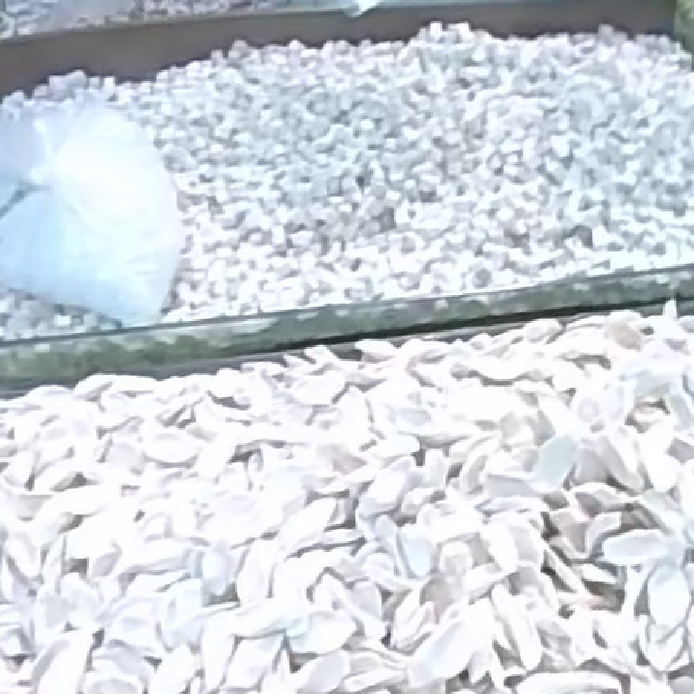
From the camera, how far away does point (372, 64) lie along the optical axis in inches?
38.18

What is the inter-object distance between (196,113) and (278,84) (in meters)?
0.088

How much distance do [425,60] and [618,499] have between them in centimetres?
56.1

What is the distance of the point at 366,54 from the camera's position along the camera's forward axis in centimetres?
100.1

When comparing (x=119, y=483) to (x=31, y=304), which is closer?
(x=119, y=483)

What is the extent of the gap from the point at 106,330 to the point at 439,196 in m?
0.300

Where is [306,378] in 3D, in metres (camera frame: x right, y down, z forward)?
(-0.028, 0.021, 0.719)

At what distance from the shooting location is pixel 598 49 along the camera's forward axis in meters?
1.015

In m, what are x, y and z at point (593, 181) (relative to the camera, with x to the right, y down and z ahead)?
(0.211, -0.142, 0.890)

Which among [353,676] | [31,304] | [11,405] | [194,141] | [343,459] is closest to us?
[353,676]

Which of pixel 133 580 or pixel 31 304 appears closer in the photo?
pixel 133 580

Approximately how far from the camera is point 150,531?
0.604 metres

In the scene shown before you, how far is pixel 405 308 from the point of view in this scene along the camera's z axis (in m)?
0.810

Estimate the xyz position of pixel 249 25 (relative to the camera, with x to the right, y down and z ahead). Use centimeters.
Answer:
(-9.7, -32.1, 102.6)

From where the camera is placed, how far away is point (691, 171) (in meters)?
0.913

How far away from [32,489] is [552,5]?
73.9cm

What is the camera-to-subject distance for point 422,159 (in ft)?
2.954

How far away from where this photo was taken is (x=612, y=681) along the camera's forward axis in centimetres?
53.9

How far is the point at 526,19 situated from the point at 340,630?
745 millimetres

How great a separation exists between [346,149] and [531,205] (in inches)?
6.61

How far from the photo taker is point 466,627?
55.3 cm

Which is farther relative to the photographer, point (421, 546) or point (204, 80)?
point (204, 80)

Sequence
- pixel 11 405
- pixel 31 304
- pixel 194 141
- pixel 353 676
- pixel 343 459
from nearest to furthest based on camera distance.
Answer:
pixel 353 676 → pixel 343 459 → pixel 11 405 → pixel 31 304 → pixel 194 141
